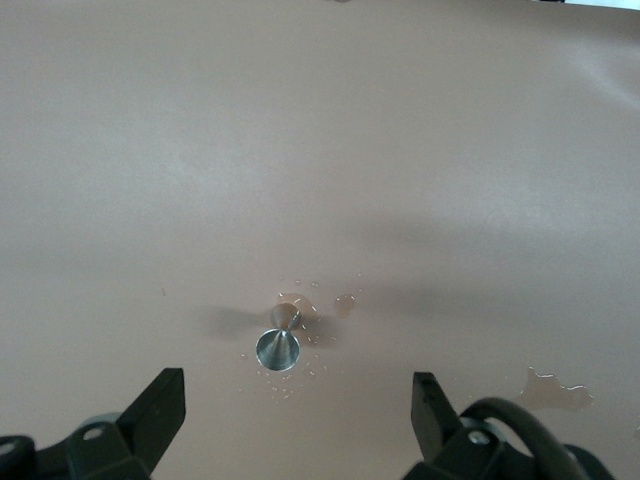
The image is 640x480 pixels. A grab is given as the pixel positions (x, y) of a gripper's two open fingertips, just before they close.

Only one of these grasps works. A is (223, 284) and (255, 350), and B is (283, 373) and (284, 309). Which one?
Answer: B

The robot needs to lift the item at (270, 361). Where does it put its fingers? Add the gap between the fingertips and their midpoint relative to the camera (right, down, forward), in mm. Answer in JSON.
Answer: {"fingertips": [[250, 335], [308, 347]], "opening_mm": 68, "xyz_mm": [-50, 112, 448]}

